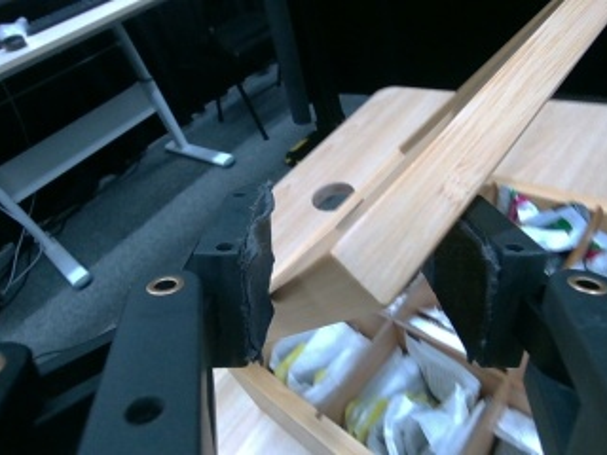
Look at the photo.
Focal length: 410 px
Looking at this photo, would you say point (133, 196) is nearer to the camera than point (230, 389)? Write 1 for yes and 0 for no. 0
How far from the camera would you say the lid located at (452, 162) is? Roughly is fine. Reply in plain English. Along the camera's viewing axis, the lid located at (452, 162) is 9cm out.
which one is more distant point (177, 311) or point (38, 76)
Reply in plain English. Out of point (177, 311) and point (38, 76), the one further from the camera is point (38, 76).
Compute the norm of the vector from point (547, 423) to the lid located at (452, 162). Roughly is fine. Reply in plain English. The vector from point (547, 423) to the lid located at (452, 162) has a length of 5cm.
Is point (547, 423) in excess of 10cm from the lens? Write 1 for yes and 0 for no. 0
